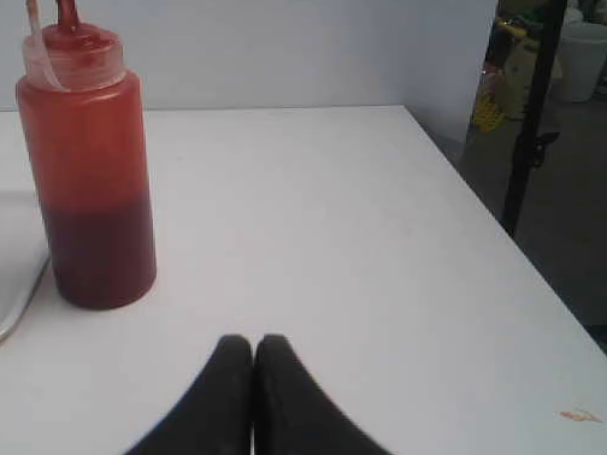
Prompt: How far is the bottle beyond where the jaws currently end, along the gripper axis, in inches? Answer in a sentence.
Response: That'd be 9.1 inches.

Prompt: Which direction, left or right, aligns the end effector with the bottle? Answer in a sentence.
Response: That's left.

